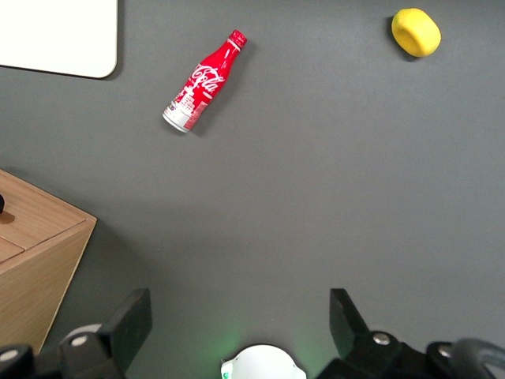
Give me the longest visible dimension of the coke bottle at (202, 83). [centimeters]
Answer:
18.7 cm, roughly.
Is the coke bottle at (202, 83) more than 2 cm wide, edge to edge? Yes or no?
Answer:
Yes
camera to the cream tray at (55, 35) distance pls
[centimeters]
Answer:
Roughly 52.4 cm from the viewpoint.
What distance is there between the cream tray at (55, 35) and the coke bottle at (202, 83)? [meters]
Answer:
That's roughly 0.281 m.
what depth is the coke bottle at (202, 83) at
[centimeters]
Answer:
Estimated at 49.0 cm.
